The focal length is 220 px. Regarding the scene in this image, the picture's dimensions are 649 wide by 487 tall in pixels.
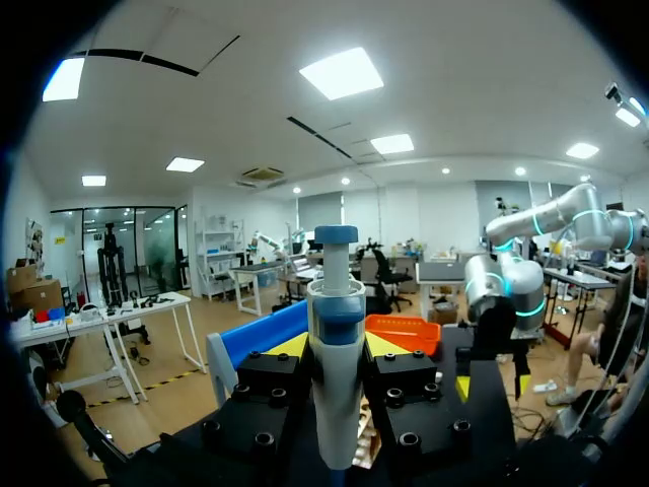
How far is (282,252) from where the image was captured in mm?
2994

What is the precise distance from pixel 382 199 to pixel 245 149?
3632 millimetres

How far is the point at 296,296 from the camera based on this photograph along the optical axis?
314.8 cm

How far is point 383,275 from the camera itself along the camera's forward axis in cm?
312.0

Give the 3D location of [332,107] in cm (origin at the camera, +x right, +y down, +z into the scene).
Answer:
(-4.0, -164.9, 200.6)

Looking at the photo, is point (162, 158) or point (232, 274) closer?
point (162, 158)

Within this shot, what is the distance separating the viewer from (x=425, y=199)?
4.95m

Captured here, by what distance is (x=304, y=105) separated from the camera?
1931 mm

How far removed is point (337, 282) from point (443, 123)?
3117mm

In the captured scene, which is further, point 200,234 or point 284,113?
point 200,234

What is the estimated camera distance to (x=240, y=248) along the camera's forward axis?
16.230 ft

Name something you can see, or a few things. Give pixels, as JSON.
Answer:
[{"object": "pipette", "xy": [335, 304]}]

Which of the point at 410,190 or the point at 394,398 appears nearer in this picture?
the point at 394,398

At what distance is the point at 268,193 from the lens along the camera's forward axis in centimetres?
546.6

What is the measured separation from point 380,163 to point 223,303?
4.12 m

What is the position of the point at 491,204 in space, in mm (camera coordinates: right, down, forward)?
(3883, -1246, 4256)

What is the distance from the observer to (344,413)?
93 millimetres

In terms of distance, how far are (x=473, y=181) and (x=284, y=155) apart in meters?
4.46
